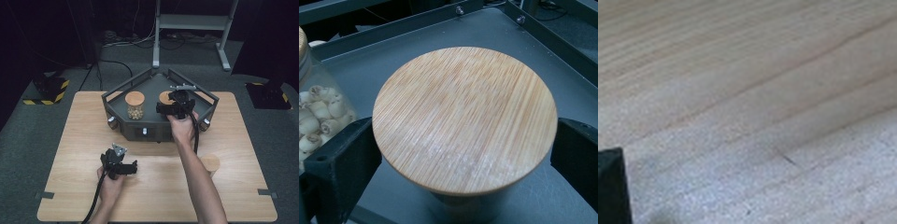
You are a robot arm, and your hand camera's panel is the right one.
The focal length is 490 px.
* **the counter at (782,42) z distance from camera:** 0.121 m
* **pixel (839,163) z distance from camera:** 0.104 m
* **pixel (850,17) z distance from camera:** 0.123 m
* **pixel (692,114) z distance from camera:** 0.114 m
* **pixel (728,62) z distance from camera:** 0.120 m
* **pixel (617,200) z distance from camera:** 0.084 m
